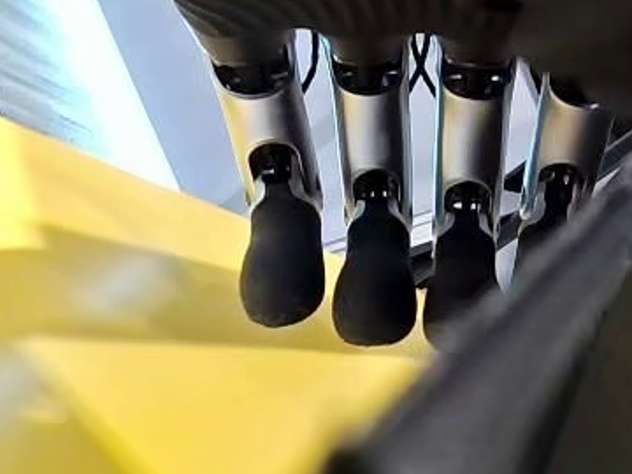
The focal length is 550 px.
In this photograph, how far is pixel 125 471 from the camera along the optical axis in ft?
0.51

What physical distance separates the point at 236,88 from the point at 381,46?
3.2 centimetres

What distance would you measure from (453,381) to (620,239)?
4.5cm

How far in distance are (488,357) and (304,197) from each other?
0.06 meters

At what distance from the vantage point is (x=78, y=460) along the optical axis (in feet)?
0.50

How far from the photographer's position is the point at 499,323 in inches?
4.09

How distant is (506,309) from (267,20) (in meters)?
0.07

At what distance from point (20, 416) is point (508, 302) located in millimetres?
129

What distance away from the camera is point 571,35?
0.07 m

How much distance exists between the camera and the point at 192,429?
0.18m

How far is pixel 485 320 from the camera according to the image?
105 millimetres

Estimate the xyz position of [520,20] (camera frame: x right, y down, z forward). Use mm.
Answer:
(25, -27, 69)

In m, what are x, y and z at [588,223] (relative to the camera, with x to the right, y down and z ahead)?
(0.056, -0.003, 0.107)

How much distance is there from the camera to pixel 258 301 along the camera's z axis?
0.12m

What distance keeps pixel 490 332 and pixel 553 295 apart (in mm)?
15

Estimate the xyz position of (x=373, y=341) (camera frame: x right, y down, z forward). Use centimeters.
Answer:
(1.2, 2.2, 11.4)

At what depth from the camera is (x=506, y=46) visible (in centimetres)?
8.1

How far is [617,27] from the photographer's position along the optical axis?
0.204 ft
